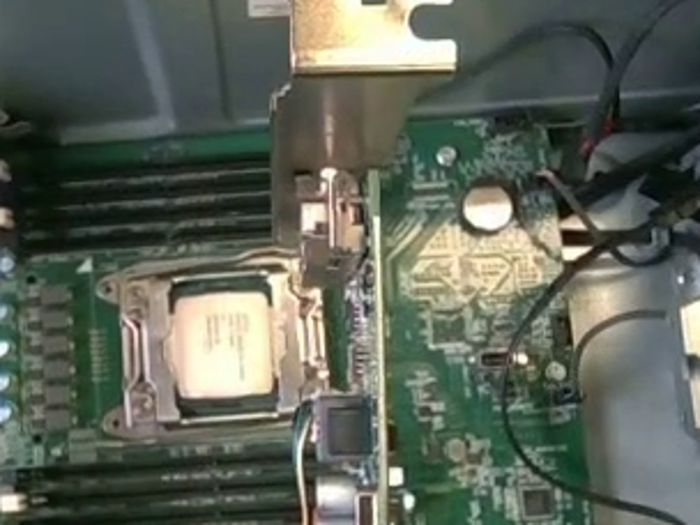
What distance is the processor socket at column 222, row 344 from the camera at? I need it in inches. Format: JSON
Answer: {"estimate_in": 14.3}
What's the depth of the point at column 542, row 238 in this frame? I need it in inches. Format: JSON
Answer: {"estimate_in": 15.3}
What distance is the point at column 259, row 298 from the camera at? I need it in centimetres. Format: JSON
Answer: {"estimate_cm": 36.8}
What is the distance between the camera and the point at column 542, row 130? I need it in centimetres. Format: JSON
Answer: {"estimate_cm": 40.1}
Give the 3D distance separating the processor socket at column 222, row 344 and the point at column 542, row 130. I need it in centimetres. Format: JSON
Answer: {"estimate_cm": 16.4}
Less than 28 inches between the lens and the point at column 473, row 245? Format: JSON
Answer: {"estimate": true}
